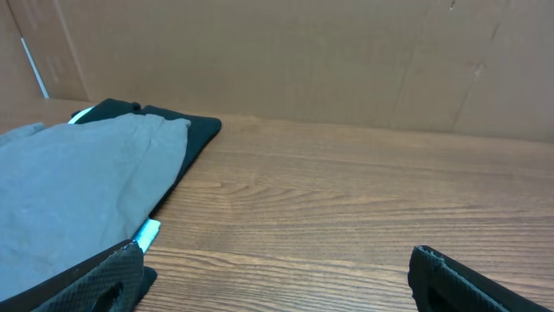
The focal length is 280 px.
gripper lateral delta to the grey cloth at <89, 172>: Left by 21.0 cm
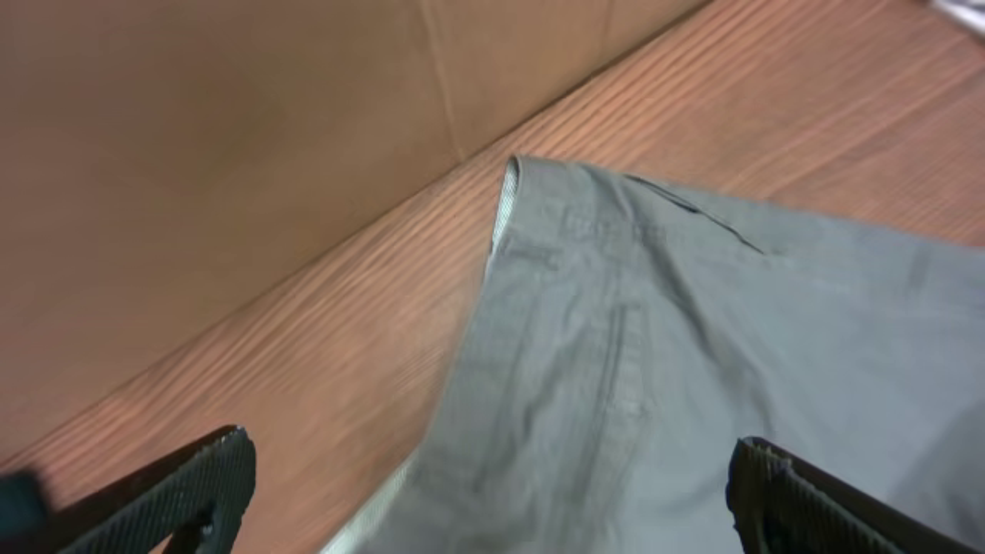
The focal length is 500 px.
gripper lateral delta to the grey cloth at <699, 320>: Right by 13.8 cm
